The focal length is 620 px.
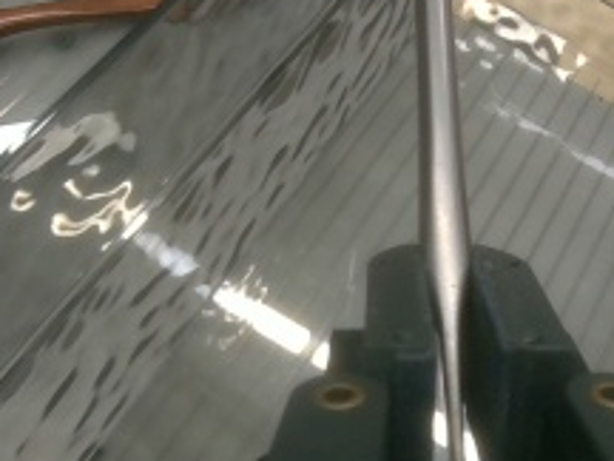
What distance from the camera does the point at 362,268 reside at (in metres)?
0.226

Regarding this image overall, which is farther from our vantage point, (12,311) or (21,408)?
(12,311)

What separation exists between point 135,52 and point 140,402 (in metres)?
0.108

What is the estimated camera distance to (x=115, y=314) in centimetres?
16.3

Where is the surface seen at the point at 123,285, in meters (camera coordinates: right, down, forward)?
(-0.044, 0.014, 0.159)

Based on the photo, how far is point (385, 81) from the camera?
25.8cm

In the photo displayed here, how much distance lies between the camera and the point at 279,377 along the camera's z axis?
210 mm

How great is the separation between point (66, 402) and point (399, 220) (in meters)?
0.128

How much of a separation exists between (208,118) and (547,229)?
0.440 feet

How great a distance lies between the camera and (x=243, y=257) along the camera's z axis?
22.6 centimetres

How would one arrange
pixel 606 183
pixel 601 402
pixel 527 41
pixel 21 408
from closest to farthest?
pixel 601 402 → pixel 21 408 → pixel 606 183 → pixel 527 41

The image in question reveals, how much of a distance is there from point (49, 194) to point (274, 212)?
0.078 metres

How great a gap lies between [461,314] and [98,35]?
23.0 centimetres

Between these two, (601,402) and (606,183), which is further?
(606,183)

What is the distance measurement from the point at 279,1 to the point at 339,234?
8.7 cm

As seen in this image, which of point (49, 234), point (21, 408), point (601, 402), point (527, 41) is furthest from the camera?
point (527, 41)

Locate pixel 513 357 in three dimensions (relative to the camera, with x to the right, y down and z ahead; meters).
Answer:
(0.025, 0.015, 0.071)

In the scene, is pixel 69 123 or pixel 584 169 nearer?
pixel 69 123

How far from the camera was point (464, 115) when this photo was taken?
25.3 centimetres

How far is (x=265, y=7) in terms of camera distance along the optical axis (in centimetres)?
22.2

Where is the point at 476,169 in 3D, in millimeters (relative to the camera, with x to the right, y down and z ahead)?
(68, -24, 242)

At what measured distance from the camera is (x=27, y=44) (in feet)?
0.864

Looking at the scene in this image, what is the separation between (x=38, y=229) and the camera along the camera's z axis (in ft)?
0.595
